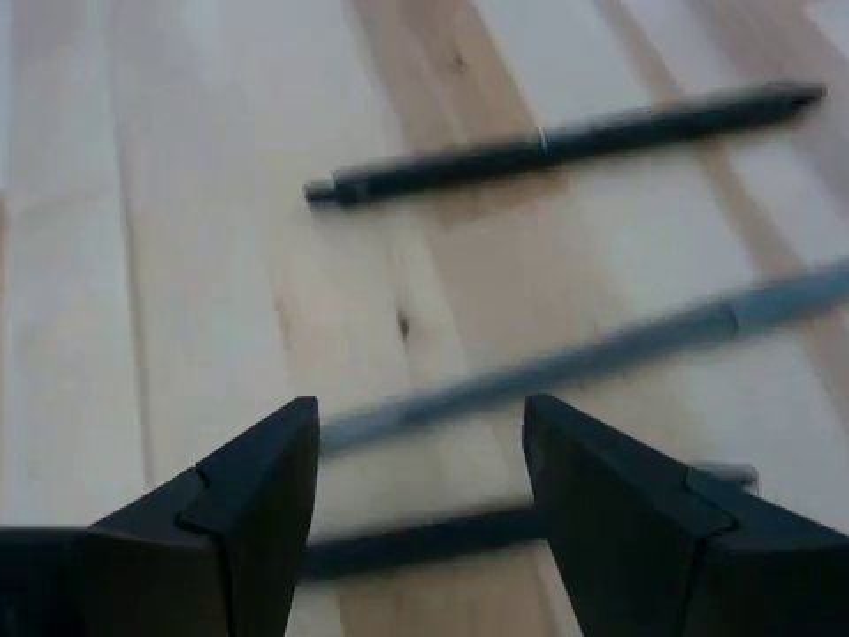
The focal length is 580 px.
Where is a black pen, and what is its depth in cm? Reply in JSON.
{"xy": [766, 105], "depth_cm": 15.7}
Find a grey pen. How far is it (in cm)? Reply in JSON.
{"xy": [754, 310], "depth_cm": 14.0}
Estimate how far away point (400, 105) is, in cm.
18.7
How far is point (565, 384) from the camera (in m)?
0.141
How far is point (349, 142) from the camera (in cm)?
18.4
